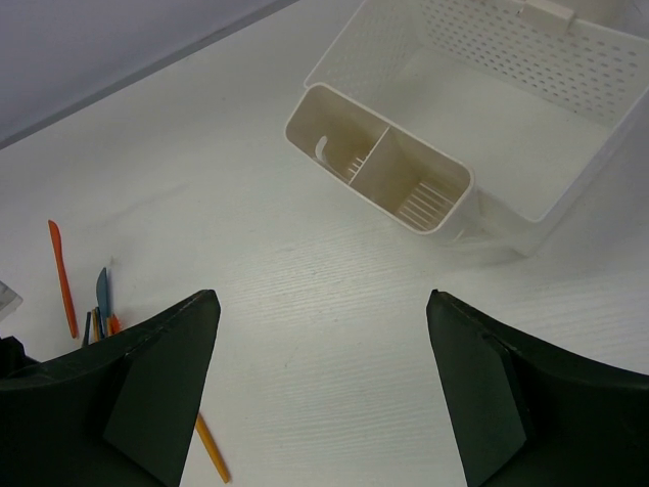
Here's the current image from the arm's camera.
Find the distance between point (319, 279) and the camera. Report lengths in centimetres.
37.8cm from the camera.
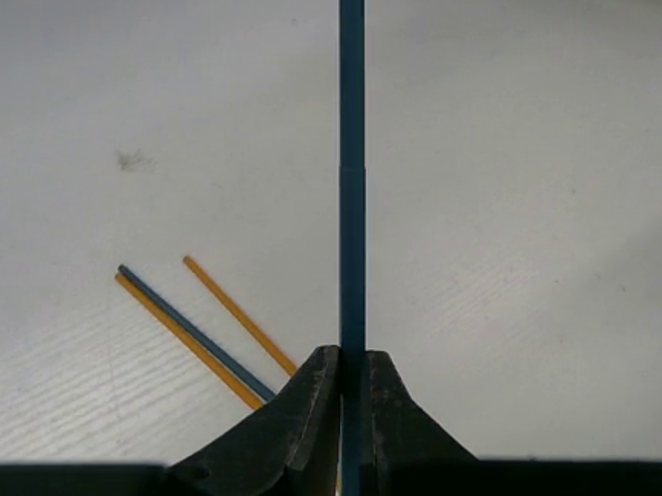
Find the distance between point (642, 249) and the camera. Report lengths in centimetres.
36.1cm from the camera.
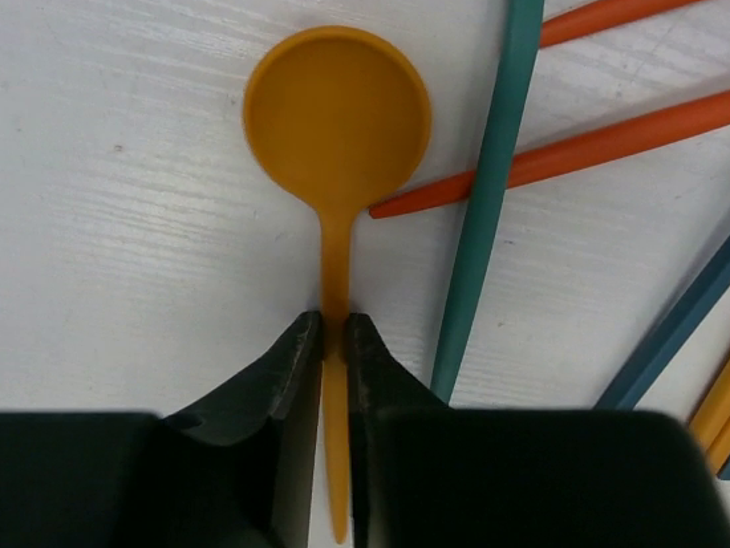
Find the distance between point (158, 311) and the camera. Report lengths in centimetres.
14.6cm from the camera.
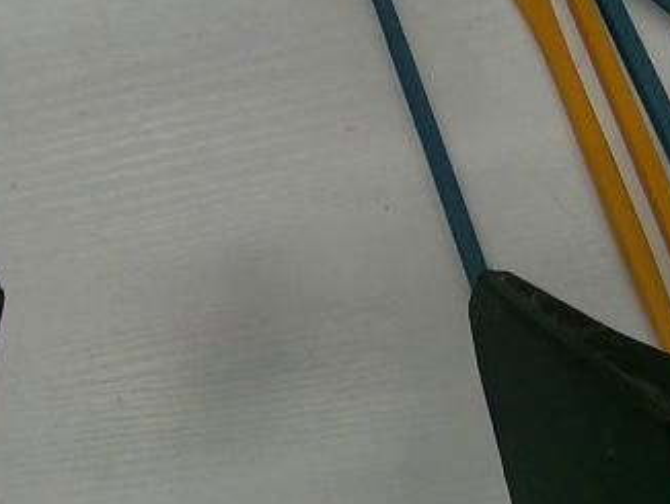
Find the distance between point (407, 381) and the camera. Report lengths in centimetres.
25.8cm from the camera.
